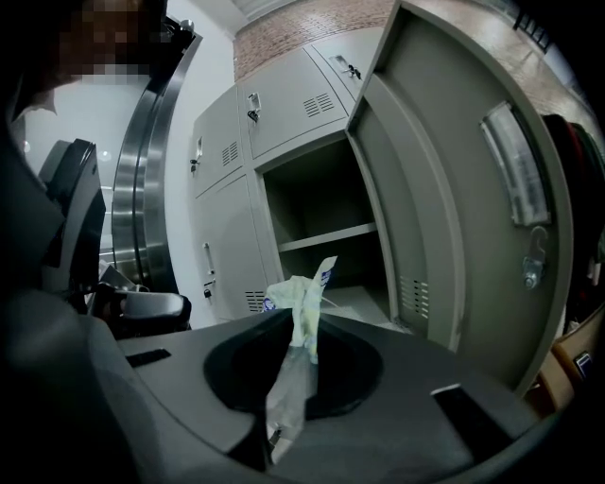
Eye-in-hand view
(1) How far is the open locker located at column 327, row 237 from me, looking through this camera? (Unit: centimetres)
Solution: 34.4cm
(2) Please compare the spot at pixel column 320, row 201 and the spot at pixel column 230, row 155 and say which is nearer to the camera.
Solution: The spot at pixel column 230, row 155
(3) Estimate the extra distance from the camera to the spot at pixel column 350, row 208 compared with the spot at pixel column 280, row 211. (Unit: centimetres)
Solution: 13.8cm
